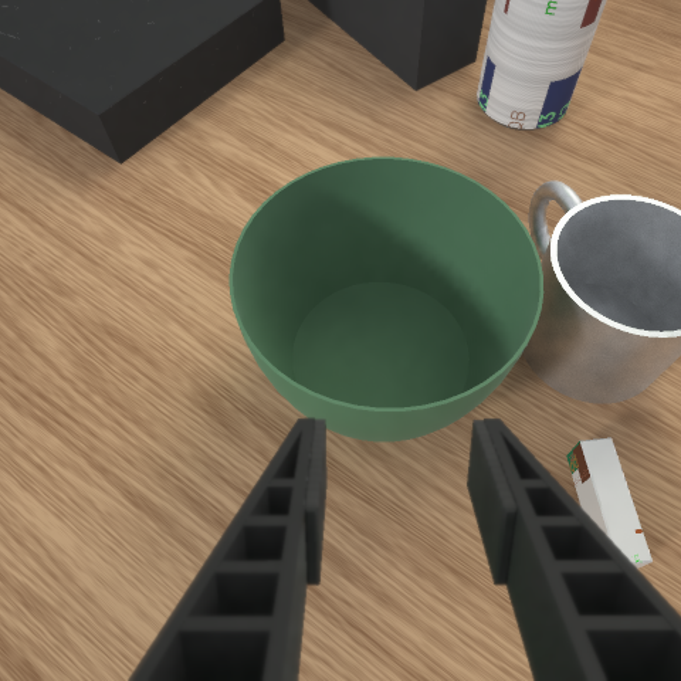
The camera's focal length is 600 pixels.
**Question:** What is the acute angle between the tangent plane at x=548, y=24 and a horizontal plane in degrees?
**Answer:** About 90 deg

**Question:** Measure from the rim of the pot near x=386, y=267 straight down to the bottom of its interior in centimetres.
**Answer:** About 7.8cm

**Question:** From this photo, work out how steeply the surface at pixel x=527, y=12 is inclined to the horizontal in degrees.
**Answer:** About 90 deg

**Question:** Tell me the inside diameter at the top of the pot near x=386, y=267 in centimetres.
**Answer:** About 13.3cm

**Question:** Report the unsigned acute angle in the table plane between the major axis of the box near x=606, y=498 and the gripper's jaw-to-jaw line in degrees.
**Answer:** About 84 deg

